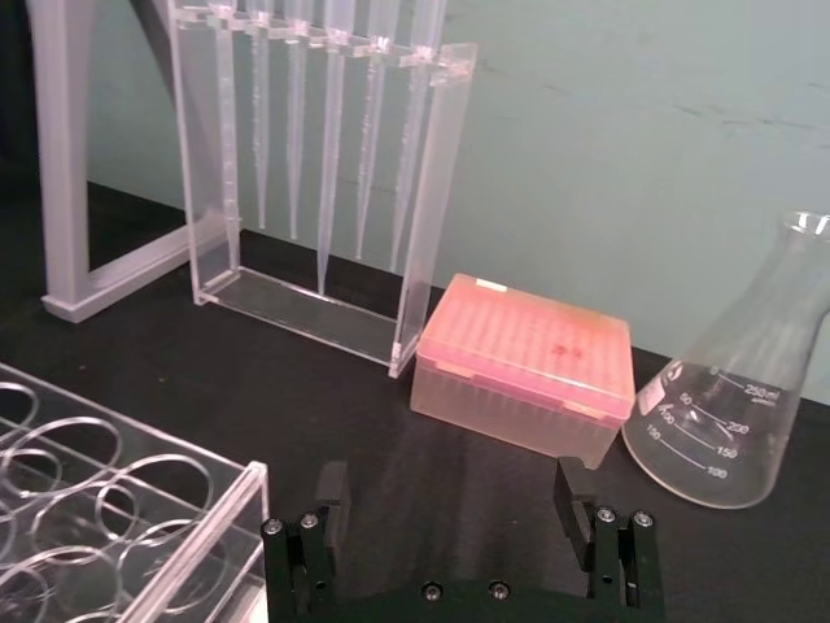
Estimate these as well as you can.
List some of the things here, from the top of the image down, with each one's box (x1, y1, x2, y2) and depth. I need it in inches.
1. clear plastic pipette: [355, 0, 399, 260]; 9.6 in
2. clear pipette stand: [170, 0, 476, 378]; 11.0 in
3. clear plastic pipette: [316, 0, 355, 295]; 10.6 in
4. clear plastic pipette: [390, 0, 446, 271]; 9.2 in
5. clear plastic pipette: [284, 0, 314, 240]; 10.8 in
6. clear plastic pipette: [249, 0, 274, 230]; 11.1 in
7. clear plastic pipette: [209, 0, 240, 269]; 11.9 in
8. white plastic frame: [27, 0, 187, 323]; 10.3 in
9. glass erlenmeyer flask: [622, 212, 830, 509]; 10.4 in
10. pink pipette tip box: [411, 275, 634, 469]; 10.7 in

